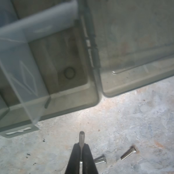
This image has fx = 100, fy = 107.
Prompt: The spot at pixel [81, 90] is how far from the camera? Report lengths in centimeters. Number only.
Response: 14.1

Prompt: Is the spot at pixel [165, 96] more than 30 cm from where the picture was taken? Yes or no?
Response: No.

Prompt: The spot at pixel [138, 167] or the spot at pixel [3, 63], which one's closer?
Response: spot at pixel [3, 63]

